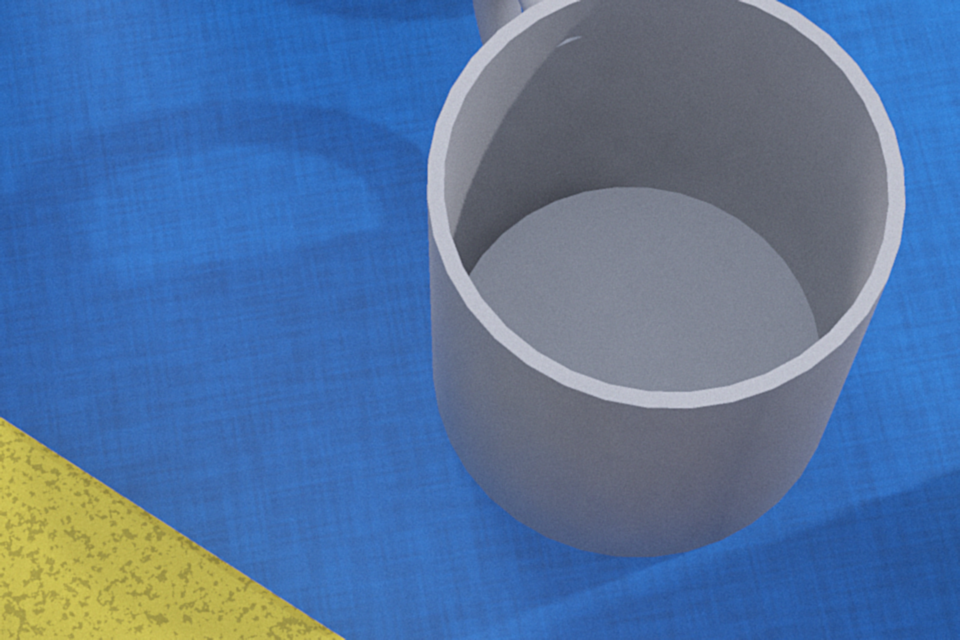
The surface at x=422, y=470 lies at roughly 21.1 inches from the camera.
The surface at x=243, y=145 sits 22.2 inches from the camera.
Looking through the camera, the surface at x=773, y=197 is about 20.9 inches away.
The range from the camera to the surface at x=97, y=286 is 21.7 inches.
